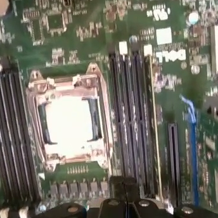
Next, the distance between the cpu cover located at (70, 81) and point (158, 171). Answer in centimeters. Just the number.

12.2

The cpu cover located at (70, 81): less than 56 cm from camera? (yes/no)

Yes

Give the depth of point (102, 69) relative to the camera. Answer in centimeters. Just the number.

23.3

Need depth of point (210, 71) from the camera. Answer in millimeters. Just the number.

229

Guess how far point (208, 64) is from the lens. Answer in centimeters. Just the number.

22.8

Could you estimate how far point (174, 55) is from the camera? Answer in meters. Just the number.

0.228

